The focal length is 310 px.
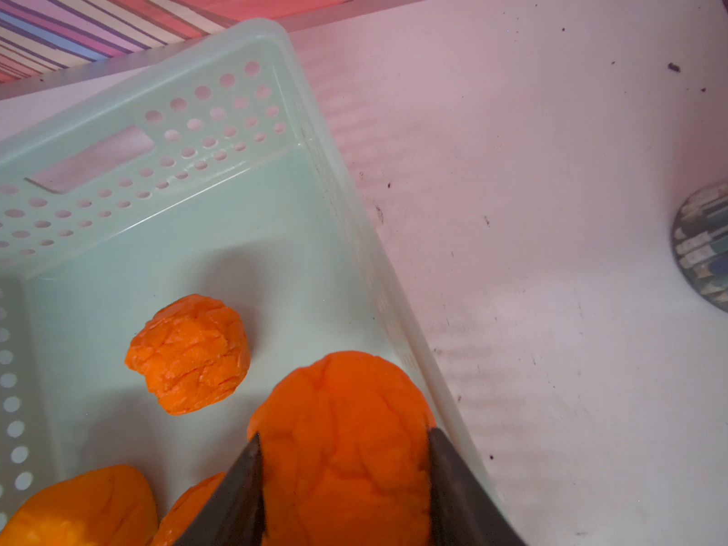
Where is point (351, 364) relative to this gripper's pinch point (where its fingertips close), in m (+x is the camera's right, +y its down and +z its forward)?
(0.000, -0.026, -0.008)

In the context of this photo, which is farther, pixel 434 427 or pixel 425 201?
pixel 425 201

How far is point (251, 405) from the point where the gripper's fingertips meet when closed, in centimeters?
12.7

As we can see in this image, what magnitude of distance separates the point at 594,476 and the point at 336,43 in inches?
12.74

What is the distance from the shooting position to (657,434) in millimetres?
183

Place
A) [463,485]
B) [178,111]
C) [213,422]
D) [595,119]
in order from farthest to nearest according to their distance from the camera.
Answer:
[595,119] > [213,422] > [178,111] > [463,485]

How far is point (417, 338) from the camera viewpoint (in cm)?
12.2

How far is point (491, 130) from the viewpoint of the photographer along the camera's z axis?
223 mm

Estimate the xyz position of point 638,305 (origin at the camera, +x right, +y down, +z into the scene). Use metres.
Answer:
(0.169, 0.019, 0.197)

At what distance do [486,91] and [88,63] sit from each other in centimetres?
36.4

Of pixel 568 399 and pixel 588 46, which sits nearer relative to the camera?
pixel 568 399

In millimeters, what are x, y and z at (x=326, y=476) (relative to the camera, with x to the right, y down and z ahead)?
(-9, 43, 69)

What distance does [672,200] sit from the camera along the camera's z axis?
0.683 feet

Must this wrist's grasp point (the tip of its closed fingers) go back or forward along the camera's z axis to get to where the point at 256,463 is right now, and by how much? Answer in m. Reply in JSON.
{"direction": "back", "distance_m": 0.023}

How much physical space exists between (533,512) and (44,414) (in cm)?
31.2

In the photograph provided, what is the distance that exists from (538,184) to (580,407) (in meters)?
0.134

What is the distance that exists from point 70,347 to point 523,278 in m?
0.314

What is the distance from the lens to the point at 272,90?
0.599 ft

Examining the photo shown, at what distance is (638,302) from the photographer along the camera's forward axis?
0.648ft

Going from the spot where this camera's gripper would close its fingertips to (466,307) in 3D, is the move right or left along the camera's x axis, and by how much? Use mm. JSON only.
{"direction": "right", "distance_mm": 69}

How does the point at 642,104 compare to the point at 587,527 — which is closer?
the point at 587,527

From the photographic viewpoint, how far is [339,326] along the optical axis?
200 mm

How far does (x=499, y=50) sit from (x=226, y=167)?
0.221m

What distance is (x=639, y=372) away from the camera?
19.0 centimetres

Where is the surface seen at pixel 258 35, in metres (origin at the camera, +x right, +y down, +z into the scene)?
(-0.054, -0.113, 0.154)

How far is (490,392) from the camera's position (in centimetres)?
19.0

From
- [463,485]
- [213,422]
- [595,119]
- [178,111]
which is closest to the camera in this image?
[463,485]
